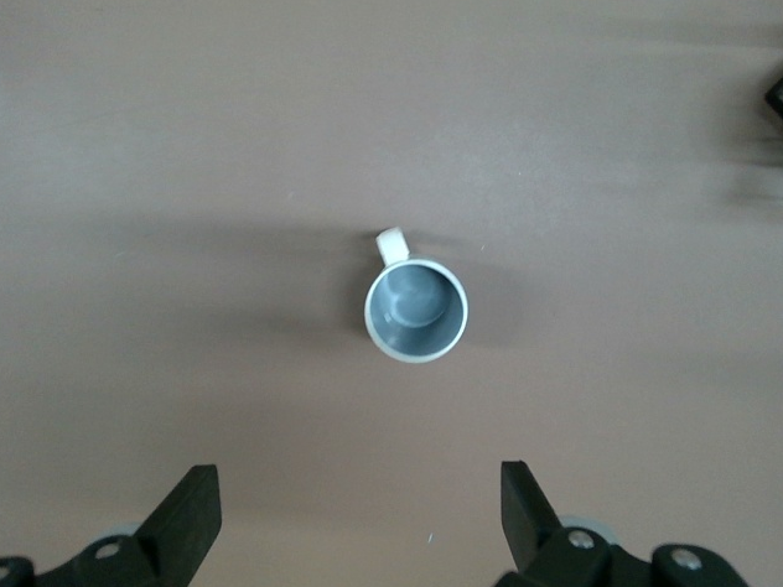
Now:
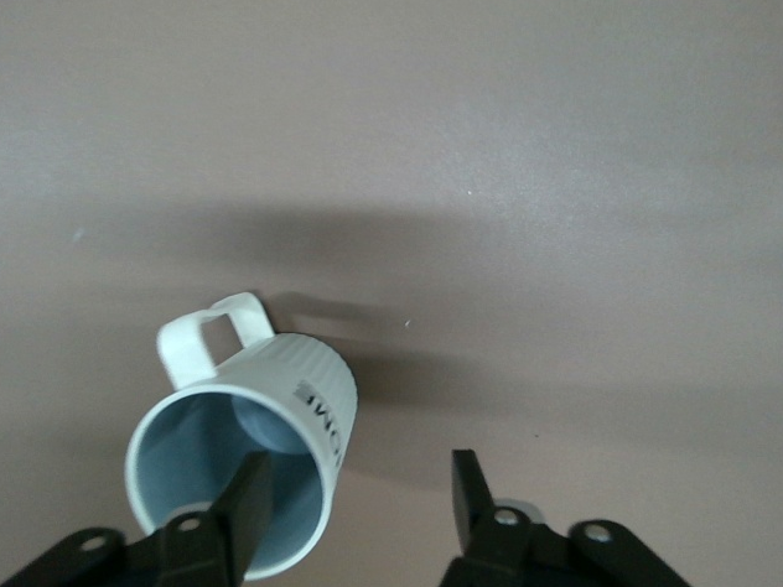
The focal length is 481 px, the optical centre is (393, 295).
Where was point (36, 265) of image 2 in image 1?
[259, 215]
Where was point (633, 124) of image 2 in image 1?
[608, 137]
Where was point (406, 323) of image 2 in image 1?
[481, 248]
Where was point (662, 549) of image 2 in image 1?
[623, 380]
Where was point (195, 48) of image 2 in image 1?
[366, 90]
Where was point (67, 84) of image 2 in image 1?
[288, 108]
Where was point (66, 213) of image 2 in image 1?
[281, 183]
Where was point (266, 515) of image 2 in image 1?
on the gripper
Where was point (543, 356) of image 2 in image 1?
[558, 266]
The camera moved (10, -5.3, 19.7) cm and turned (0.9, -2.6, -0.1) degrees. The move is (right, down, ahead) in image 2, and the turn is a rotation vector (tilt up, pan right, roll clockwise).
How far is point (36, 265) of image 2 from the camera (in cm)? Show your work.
In image 1: (259, 215)
Lens distortion: small
With the camera's turn undone = (259, 215) rotated by (-0.9, 2.6, 0.1) degrees = (283, 223)
Disparity in x = 283 − 36 = 247 px
Pixels from centre = 283 − 393 = -110 px
Depth = (focal length × move right − pixels from centre × move ahead) / disparity = (481 × 10 − (-110) × 19.7) / 247 = (4810 − (-2167)) / 247 = 6977 / 247 = 28.2 cm
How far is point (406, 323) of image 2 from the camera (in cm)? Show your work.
In image 1: (481, 248)
Lens distortion: small
With the camera's turn undone = (481, 248) rotated by (-0.9, 2.6, 0.1) degrees = (504, 255)
Disparity in x = 504 − 406 = 98 px
Pixels from centre = 504 − 393 = 111 px
Depth = (focal length × move right − pixels from centre × move ahead) / disparity = (481 × 10 − 111 × 19.7) / 98 = (4810 − 2186.7) / 98 = 2623.3 / 98 = 26.8 cm
